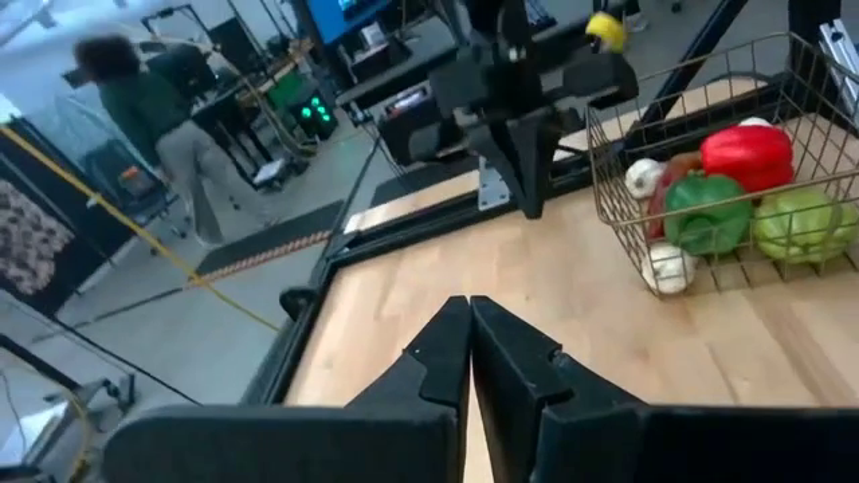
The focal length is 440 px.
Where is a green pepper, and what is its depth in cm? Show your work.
Location: (803, 227)
Opposite edges: (805, 188), (805, 262)
Size in the image = 262 - 188 = 74 px
True size ~ 6.7 cm
Distance = focal length * true size / size in the image = 440 * 6.7 / 74 = 39.8 cm
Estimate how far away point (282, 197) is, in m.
4.307
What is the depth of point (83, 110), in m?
4.877
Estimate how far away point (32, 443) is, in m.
2.233
